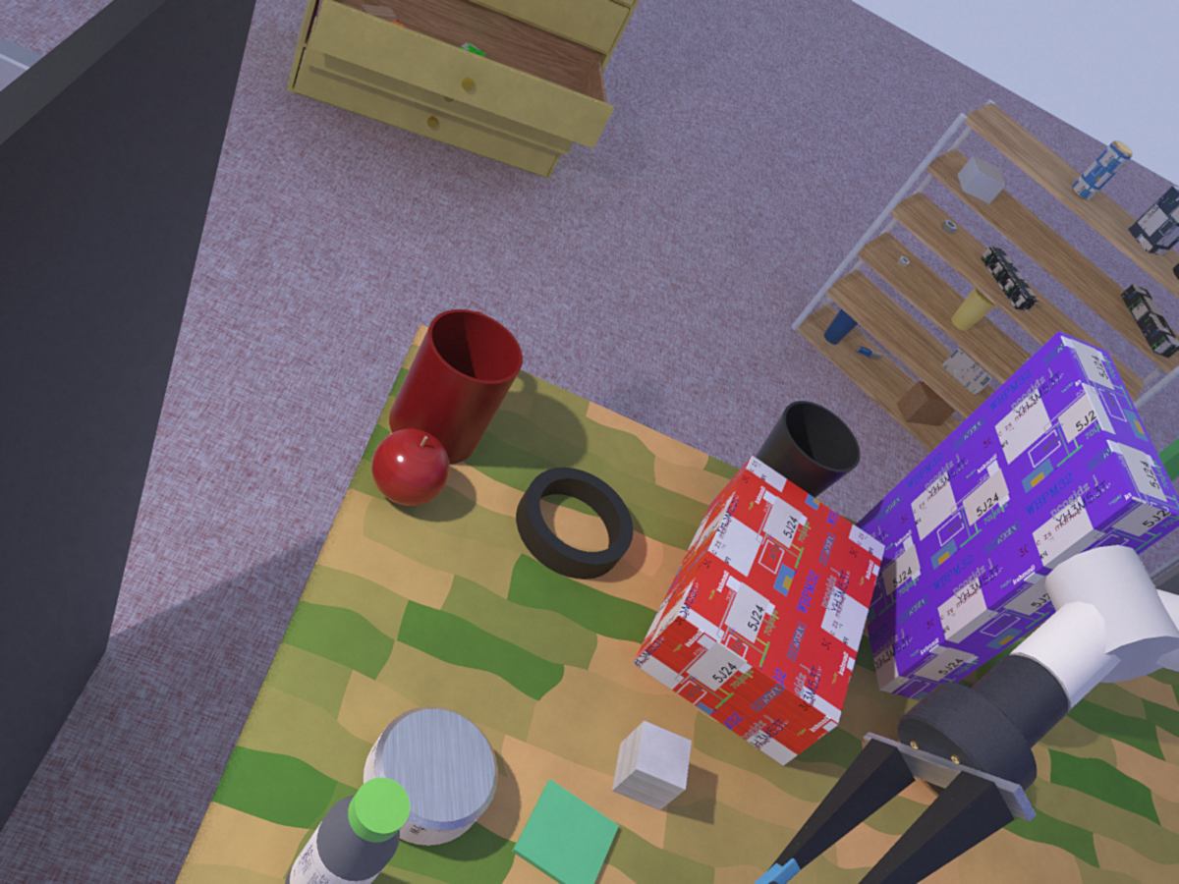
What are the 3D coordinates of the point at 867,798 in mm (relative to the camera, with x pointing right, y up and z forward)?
(157, -202, 596)

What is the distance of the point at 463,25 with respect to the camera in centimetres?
252.3

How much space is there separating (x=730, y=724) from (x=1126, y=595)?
341mm

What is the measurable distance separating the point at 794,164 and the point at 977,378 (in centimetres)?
113.8

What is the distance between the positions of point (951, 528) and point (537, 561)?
1.204 feet

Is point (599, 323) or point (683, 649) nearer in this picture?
point (683, 649)

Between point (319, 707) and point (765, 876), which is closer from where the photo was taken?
point (765, 876)

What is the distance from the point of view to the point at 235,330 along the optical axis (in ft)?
6.592

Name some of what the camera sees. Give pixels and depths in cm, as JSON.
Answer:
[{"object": "box", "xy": [1010, 516], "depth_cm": 86.4}]

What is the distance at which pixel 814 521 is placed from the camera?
3.091 feet

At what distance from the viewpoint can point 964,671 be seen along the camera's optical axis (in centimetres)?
93.0

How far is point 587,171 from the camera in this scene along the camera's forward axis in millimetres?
2922

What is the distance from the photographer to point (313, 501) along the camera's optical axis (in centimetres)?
184.1

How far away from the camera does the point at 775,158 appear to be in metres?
3.483

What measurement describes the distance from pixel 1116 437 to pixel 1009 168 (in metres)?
3.982

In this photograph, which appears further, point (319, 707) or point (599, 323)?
point (599, 323)

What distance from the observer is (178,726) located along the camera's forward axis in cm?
149.9

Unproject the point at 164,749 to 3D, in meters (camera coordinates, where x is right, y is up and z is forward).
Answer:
(-0.595, -0.431, 1.471)
